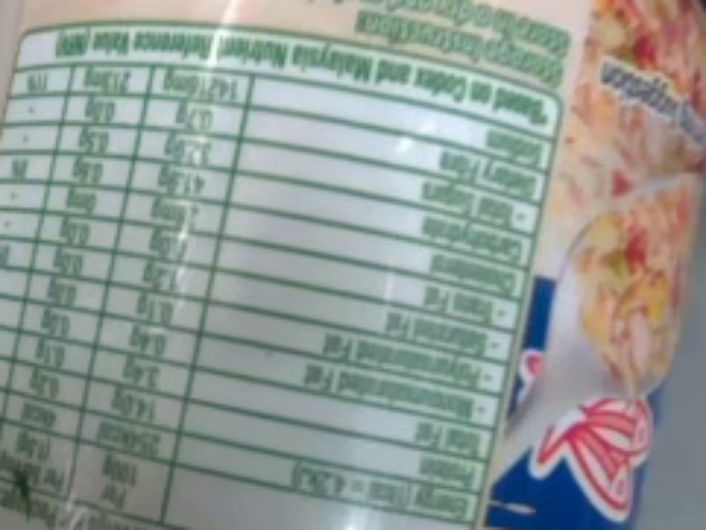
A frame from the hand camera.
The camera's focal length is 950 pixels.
[request] Camera-to-spot at pixel 215,481 range, in inches? Number only.
[reply] 2.5
[request] Can you tell how far the spot at pixel 241,10 is from the camera, in inches? Number only.
[reply] 2.6
[request] Depth estimate for the spot at pixel 581,420, please. (Unit: inches) Number only.
[reply] 2.9
[request] Estimate, in the real 3D scene, the distance from the spot at pixel 549,13 to the spot at pixel 215,481. (Unit: inches) Number only.
[reply] 1.6
[request] Would the spot at pixel 335,361 be more than 5 in from the camera in this shot? Write 1 for yes and 0 for no.
[reply] 0
[request] Estimate the distance between the camera and the spot at pixel 358,303. (Unit: inches) Number only.
[reply] 2.6
